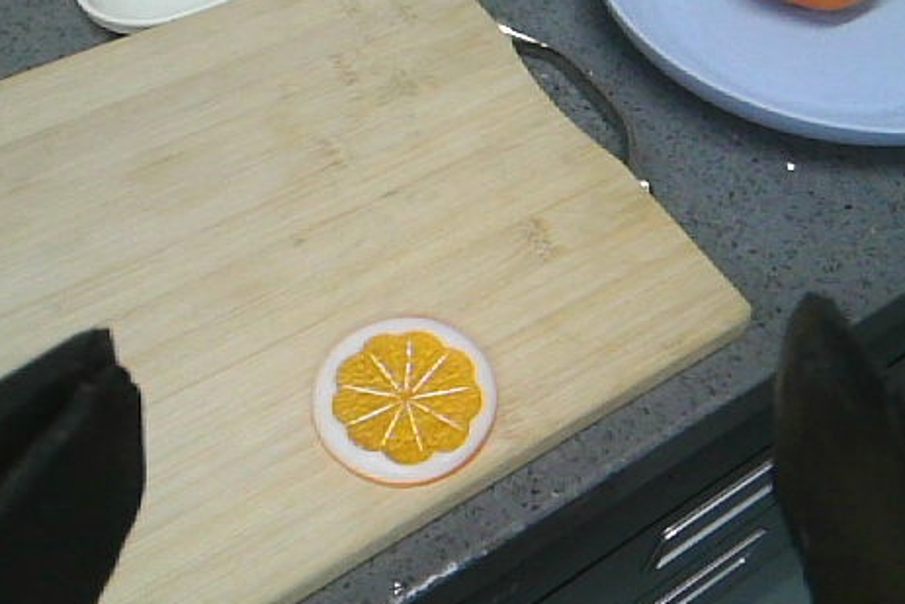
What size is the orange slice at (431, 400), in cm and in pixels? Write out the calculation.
Actual size: about 5.7 cm
Edge pixels: (315, 400), (495, 400)
Size in pixels = 495 - 315 = 180 px
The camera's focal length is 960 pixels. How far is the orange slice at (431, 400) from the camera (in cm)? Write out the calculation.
Distance from the camera = focal length * actual size / size in pixels = 960 * 5.7 / 180 = 30.4 cm
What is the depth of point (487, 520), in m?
0.297
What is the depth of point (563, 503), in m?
0.302
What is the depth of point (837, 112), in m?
0.405
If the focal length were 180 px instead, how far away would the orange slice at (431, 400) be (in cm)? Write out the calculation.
Distance from the camera = focal length * actual size / size in pixels = 180 * 5.7 / 180 = 5.7 cm
